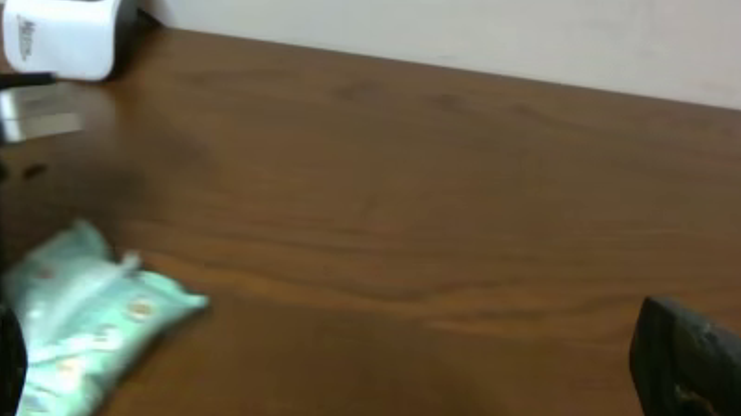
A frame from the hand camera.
**What forward distance along the gripper's axis separates the fingertips from the pale green wipes packet at pixel 93,305?**
about 14cm

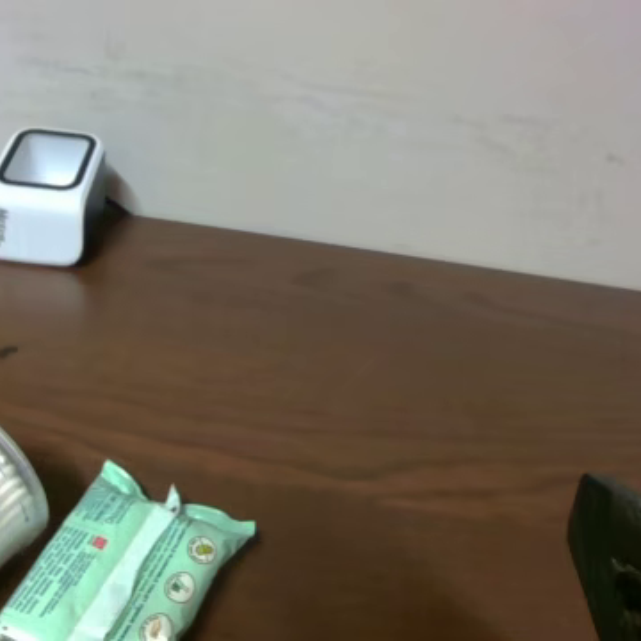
**What forward distance along the gripper's axis separates the fingertips from the pale-green wipes pack at pixel 114,586?**
about 9cm

